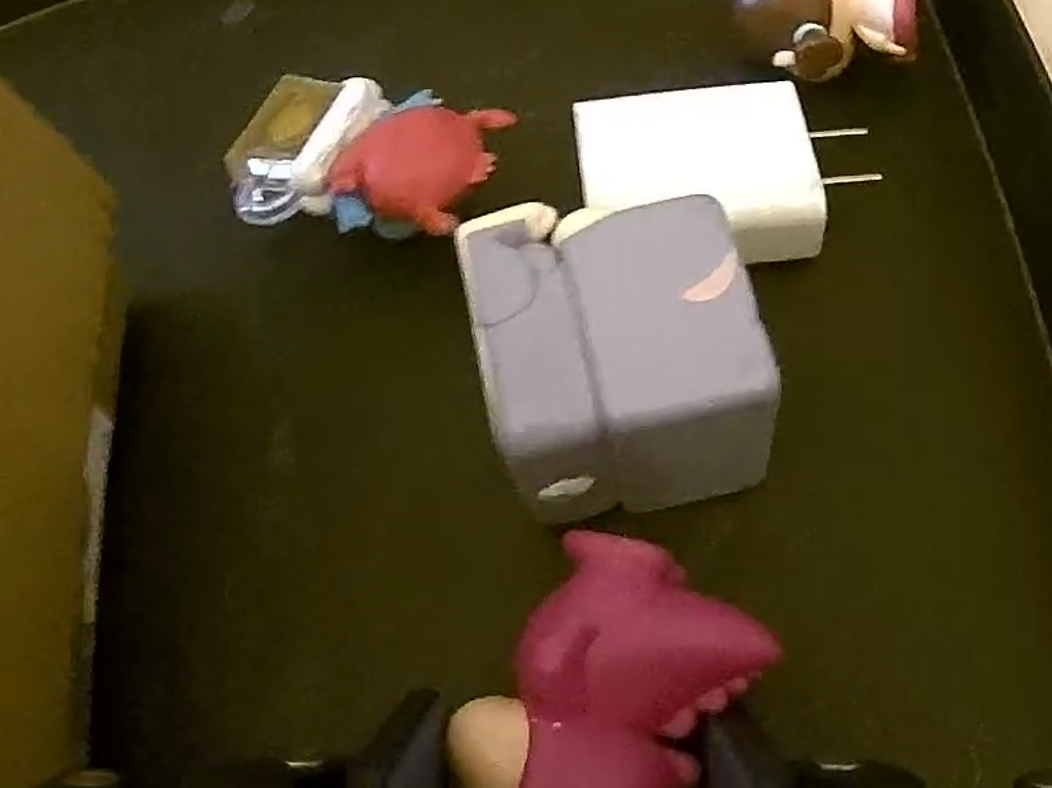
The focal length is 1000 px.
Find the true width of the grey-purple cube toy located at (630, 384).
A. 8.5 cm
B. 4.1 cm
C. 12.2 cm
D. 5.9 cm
B.
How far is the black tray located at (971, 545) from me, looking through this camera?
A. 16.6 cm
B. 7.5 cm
A.
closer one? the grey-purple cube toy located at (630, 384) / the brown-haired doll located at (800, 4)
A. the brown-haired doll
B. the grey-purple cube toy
B.
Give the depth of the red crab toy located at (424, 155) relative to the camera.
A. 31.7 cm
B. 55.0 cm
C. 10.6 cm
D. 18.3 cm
D.
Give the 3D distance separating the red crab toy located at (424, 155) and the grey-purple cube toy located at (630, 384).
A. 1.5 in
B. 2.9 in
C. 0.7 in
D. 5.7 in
B.
